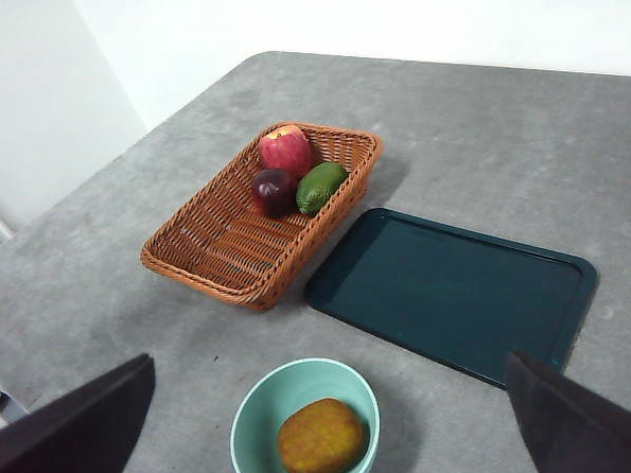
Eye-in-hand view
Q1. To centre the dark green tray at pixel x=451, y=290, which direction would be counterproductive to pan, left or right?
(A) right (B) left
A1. B

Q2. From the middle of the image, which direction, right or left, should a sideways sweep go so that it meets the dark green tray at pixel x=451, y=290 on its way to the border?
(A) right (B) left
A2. A

